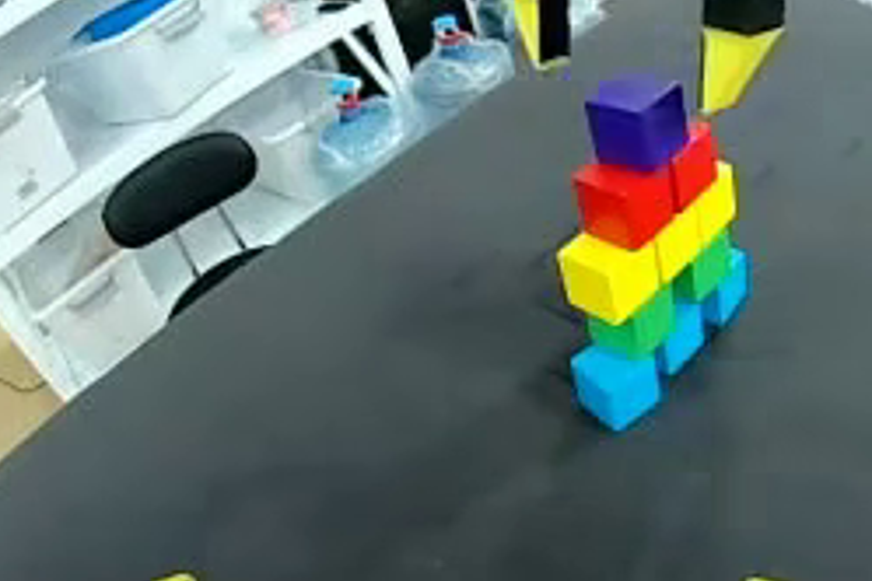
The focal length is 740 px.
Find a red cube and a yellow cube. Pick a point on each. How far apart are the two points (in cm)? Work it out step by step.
Red cube: at (621, 201), depth ≈ 29.2 cm
Yellow cube: at (607, 278), depth ≈ 30.4 cm
Offset across the image ≈ 3.1 cm
Depth offset = 30.4 - 29.2 = 1.2 cm
Total distance = √(offset across the image² + depth offset²) = √(3.1² + 1.2²) = 3.3 cm
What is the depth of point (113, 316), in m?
1.525
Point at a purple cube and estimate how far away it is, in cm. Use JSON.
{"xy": [635, 113], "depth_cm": 27.7}
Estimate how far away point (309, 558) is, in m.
0.347
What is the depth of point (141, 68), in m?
1.367
